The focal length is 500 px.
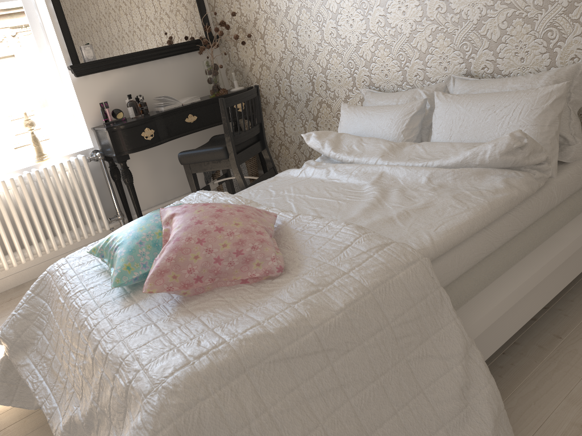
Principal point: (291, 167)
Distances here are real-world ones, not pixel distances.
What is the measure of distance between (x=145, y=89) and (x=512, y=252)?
280 cm

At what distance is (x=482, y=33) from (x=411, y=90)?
1.34ft

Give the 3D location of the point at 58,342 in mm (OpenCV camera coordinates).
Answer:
(-708, 534, 1528)

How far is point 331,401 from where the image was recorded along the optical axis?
102cm

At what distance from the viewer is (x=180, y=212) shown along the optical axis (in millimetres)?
1438

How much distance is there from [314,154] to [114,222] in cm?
147

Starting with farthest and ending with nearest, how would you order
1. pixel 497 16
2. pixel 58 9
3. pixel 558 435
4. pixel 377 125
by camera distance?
pixel 58 9 > pixel 377 125 > pixel 497 16 > pixel 558 435

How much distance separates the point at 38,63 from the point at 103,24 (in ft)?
1.69

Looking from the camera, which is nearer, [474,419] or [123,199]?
[474,419]

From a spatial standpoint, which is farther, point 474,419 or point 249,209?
point 249,209

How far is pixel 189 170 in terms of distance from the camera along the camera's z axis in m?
3.02

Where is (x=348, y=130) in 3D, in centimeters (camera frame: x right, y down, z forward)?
(28, -18, 246)

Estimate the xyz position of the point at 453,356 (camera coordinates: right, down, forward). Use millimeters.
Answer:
(368, 430, 1138)

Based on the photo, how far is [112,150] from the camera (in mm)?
3149

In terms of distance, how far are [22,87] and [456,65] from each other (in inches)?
99.0

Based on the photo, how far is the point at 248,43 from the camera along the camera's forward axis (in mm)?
3547

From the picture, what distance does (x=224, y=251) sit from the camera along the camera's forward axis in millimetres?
1277

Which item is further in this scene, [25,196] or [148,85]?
[148,85]

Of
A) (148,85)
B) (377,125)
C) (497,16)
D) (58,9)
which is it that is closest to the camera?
(497,16)

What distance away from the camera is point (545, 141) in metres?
1.69

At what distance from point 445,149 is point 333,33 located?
1235 millimetres

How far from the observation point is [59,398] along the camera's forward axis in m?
1.41

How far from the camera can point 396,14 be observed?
244cm
